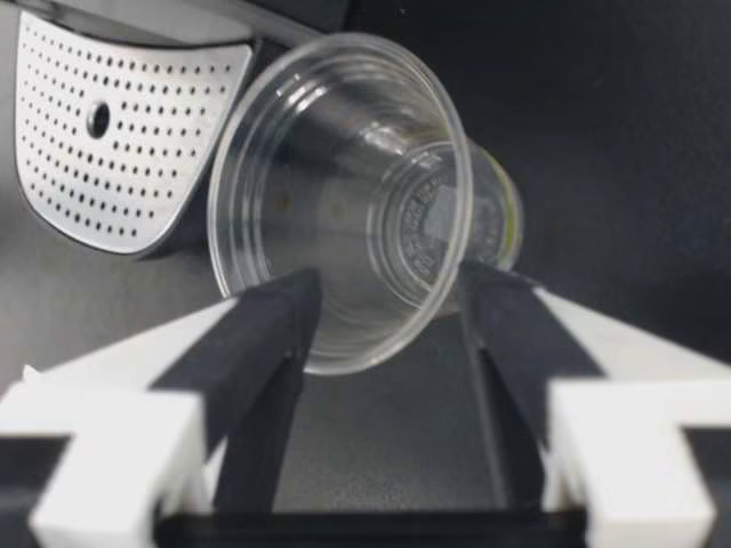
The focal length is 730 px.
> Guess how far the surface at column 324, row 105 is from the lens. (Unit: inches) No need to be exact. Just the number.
9
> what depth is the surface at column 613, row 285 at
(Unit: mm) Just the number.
221
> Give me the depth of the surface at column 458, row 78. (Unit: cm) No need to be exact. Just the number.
26
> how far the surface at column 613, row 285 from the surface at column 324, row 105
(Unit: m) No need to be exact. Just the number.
0.10
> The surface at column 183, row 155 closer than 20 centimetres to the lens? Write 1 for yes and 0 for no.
0
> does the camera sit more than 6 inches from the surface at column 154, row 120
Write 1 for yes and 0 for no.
1
